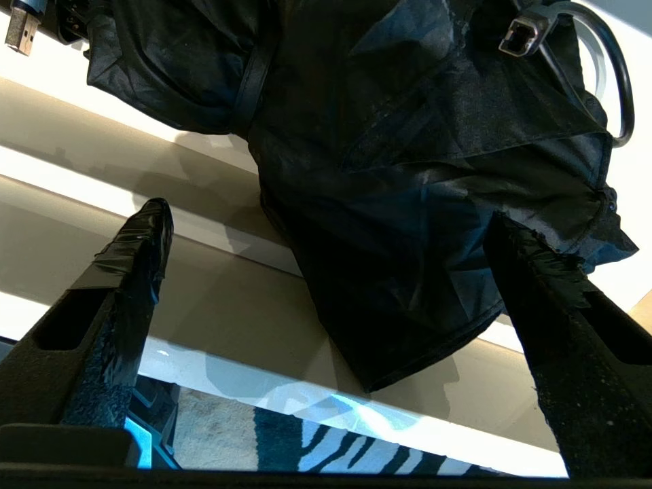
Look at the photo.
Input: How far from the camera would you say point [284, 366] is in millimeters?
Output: 150
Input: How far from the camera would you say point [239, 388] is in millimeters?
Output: 147
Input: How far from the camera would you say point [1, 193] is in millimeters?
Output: 151
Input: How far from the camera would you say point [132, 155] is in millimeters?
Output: 191
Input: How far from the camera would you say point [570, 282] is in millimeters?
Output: 100
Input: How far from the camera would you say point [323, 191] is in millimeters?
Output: 162
